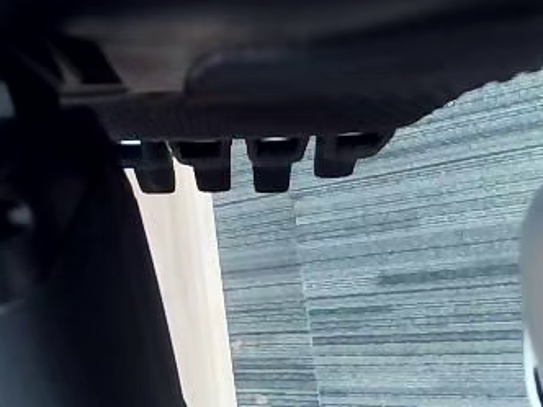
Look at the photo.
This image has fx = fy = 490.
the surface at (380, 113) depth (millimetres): 74
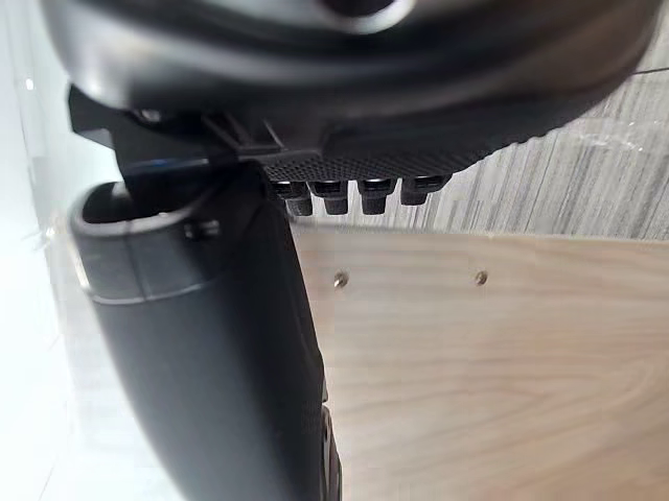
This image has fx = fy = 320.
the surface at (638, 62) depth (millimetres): 51
